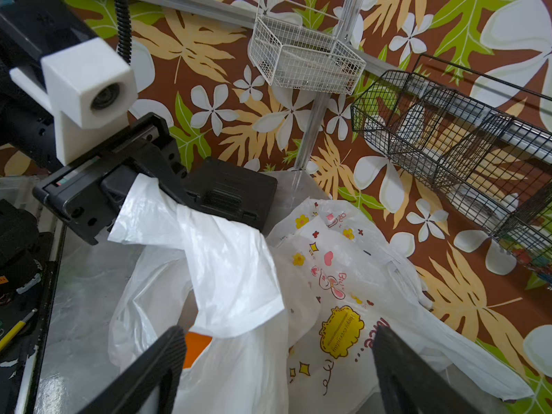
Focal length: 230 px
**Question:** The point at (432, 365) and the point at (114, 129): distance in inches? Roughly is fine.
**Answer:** 25 inches.

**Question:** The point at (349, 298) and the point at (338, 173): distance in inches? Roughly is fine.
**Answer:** 17 inches.

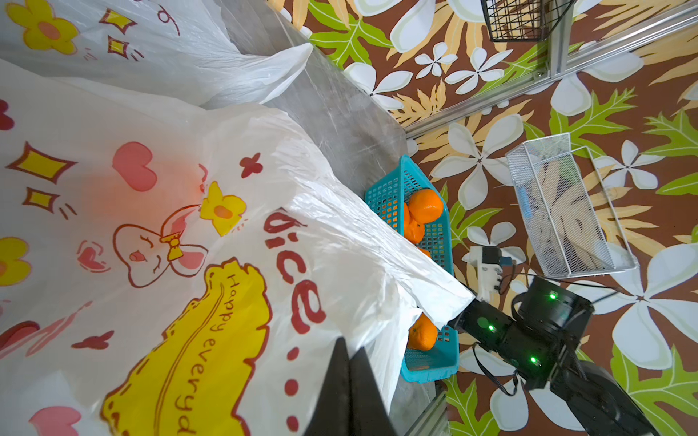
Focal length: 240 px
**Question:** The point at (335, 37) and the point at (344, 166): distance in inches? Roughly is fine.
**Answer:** 10 inches.

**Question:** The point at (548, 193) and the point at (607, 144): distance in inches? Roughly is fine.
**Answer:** 5 inches.

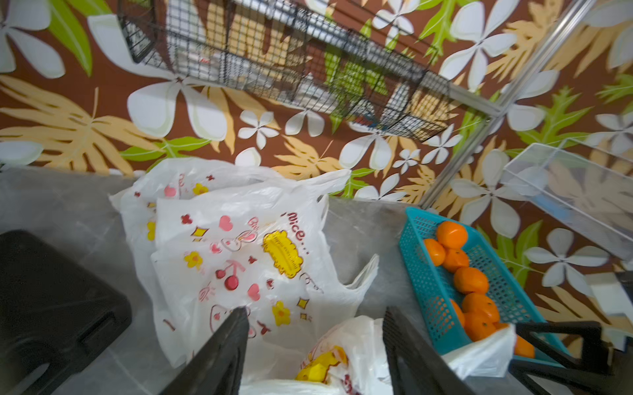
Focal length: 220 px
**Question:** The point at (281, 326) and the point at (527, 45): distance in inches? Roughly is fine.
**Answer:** 36 inches.

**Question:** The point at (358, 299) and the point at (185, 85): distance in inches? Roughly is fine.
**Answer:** 21 inches.

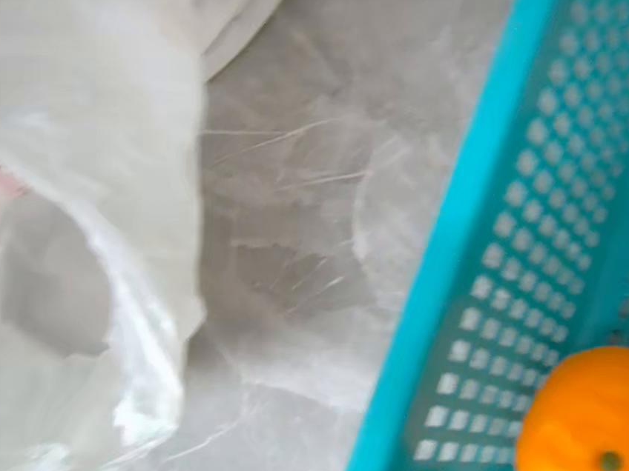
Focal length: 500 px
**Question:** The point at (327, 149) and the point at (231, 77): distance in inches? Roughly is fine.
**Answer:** 4 inches.

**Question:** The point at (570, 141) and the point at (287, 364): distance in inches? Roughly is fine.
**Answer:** 8 inches.

